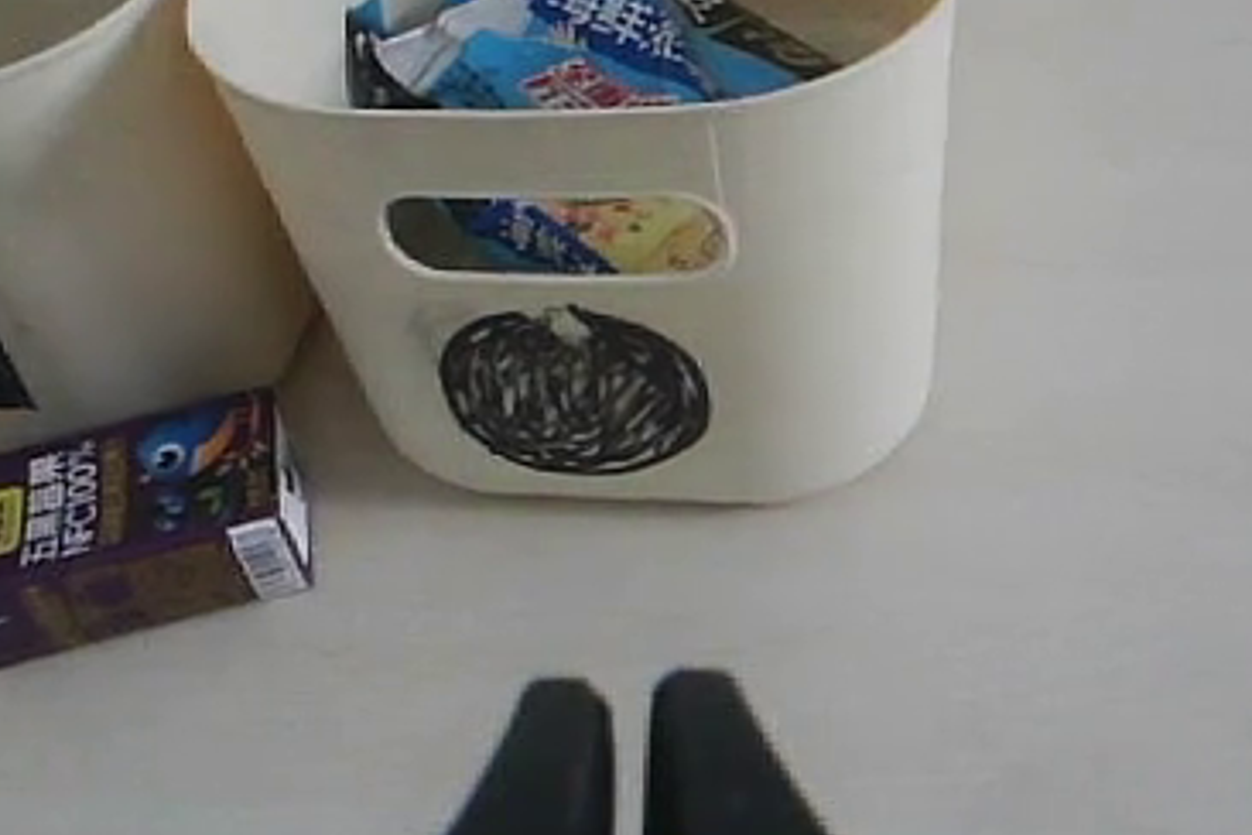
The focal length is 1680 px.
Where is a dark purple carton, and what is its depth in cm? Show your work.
Pixel: (159, 518)
Endpoints: (95, 432), (145, 627)
Span in pixels = √((145 - 95)² + (627 - 432)²) = 201 px
Physical span ≈ 5.5 cm
Depth = focal length · physical span / span in pixels = 1680 · 5.5 / 201 = 46.0 cm
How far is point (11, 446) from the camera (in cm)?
48.4
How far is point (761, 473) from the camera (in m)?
0.434
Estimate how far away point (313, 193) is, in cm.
37.9
